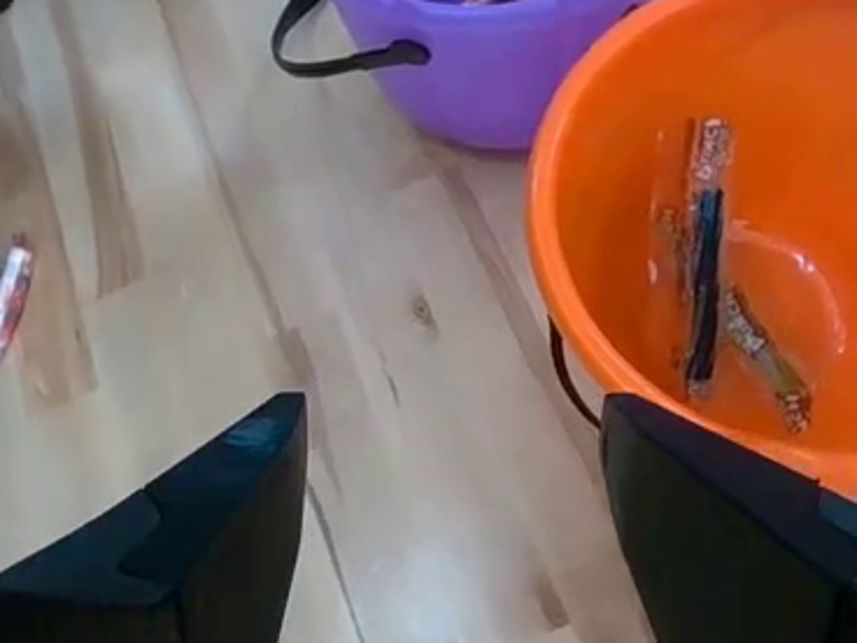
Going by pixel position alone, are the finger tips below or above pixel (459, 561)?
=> Above
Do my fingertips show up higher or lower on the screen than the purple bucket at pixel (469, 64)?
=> Lower
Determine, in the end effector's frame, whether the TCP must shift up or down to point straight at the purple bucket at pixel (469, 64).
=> Up
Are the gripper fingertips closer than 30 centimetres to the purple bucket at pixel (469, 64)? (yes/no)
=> Yes
